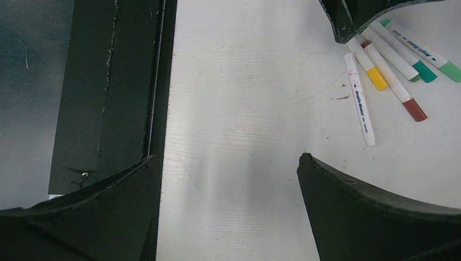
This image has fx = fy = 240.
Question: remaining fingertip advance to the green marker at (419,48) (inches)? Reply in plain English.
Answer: Looking down the gripper's axis, the fingertips are behind the green marker at (419,48) by 7.5 inches.

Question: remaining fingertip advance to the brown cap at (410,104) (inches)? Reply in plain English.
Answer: Looking down the gripper's axis, the fingertips are behind the brown cap at (410,104) by 5.2 inches.

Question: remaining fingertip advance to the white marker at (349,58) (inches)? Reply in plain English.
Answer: Looking down the gripper's axis, the fingertips are behind the white marker at (349,58) by 7.3 inches.

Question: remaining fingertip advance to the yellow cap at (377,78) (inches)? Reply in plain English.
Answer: Looking down the gripper's axis, the fingertips are behind the yellow cap at (377,78) by 6.4 inches.

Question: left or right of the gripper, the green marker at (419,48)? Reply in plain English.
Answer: Measured against the claw, the green marker at (419,48) lies right.

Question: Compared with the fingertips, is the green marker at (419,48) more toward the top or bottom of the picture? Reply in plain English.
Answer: The green marker at (419,48) is closer to the top edge than the fingertips.

